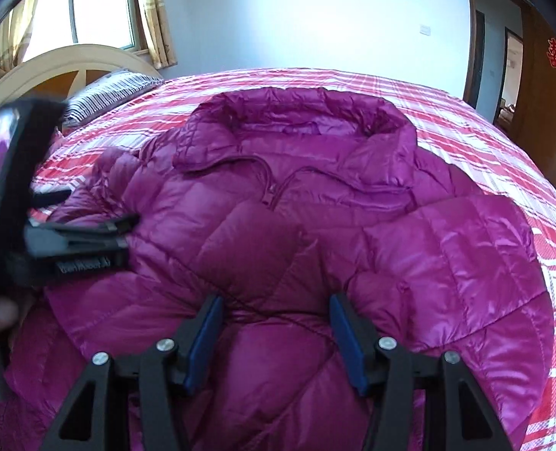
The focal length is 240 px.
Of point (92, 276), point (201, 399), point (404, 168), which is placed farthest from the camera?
point (404, 168)

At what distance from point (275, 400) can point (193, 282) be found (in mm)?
70

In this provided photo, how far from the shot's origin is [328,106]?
22.4cm

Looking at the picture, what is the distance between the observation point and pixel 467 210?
12.3 cm

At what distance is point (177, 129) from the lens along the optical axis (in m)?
0.249

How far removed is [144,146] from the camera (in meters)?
0.241

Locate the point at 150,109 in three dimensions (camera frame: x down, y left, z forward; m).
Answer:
(-0.342, 0.362, 0.540)

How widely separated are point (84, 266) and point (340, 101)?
258mm

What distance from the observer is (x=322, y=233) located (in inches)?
5.29

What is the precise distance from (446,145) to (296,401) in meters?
0.371

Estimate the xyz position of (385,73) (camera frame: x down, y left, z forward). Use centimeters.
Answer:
(-125.0, -87.0, 145.5)

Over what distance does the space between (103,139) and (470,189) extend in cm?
63.8

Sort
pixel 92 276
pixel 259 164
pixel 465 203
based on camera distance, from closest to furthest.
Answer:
pixel 92 276, pixel 465 203, pixel 259 164

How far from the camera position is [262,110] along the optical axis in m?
0.243

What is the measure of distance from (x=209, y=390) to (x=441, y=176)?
23.0cm

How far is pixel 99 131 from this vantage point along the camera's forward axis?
0.486 metres

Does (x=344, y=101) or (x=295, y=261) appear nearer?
(x=295, y=261)

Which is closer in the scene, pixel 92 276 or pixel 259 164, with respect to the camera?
pixel 92 276

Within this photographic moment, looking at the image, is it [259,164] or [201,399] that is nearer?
[201,399]

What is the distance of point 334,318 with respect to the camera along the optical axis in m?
0.096

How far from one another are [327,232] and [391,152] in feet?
0.290

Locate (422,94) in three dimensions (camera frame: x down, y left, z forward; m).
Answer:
(-0.444, -0.476, 0.576)

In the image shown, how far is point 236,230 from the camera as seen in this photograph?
0.125 meters
